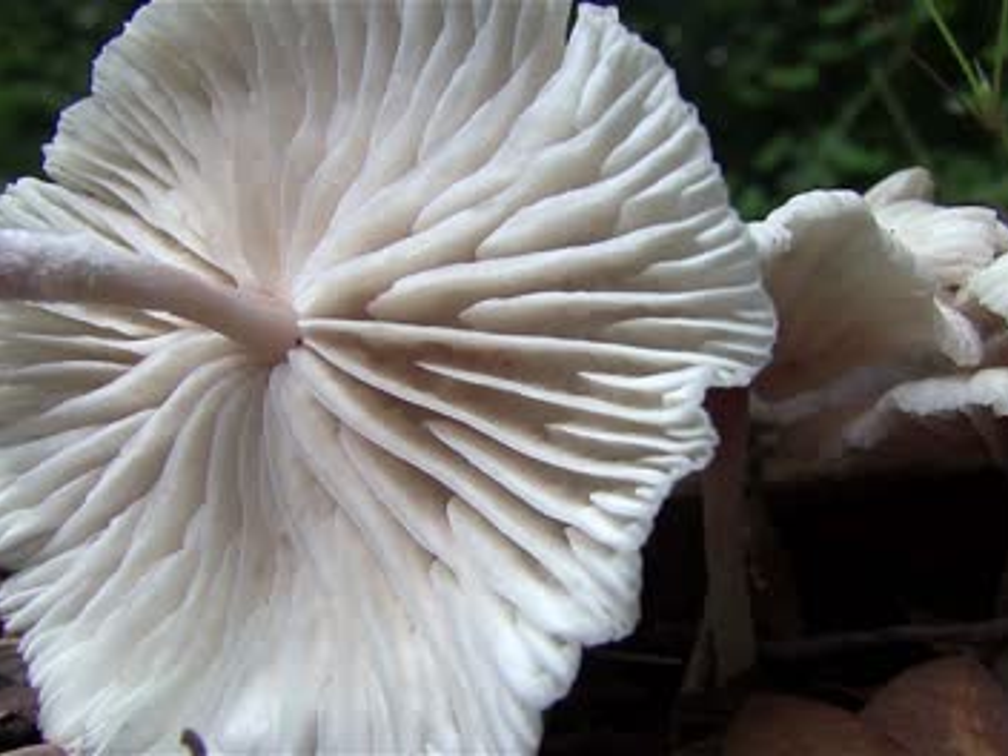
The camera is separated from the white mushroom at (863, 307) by 7in.
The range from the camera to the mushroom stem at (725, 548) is 8in.
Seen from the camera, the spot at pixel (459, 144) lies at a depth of 7in.
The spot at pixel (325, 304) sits 7in from the camera.
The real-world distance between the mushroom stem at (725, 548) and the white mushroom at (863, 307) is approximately 1in.
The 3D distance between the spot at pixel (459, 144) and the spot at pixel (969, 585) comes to 3in.
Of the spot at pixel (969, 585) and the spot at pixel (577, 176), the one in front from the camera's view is the spot at pixel (577, 176).
